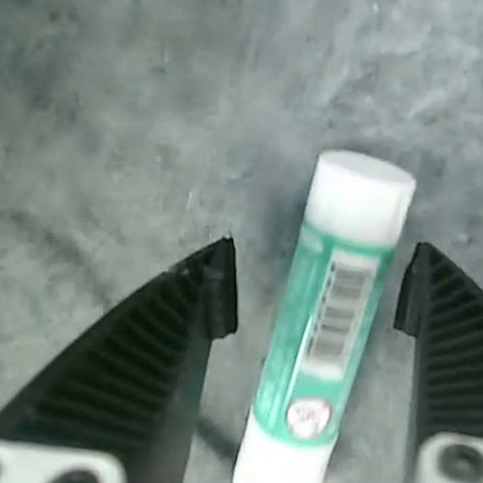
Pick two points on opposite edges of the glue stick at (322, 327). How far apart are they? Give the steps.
True span: about 1.9 cm
Edge pixels: (279, 315), (365, 340)
Apparent span = sqrt((365 - 279)^2 + (340 - 315)^2) = 90 px
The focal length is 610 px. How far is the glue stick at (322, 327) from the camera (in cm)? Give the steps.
Distance from the camera = focal length * true span / apparent span = 610 * 1.9 / 90 = 12.9 cm
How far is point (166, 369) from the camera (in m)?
0.097
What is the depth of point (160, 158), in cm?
12.9
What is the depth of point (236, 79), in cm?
12.5
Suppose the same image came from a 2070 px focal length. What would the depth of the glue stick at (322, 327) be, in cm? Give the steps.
Distance from the camera = focal length * true span / apparent span = 2070 * 1.9 / 90 = 43.7 cm
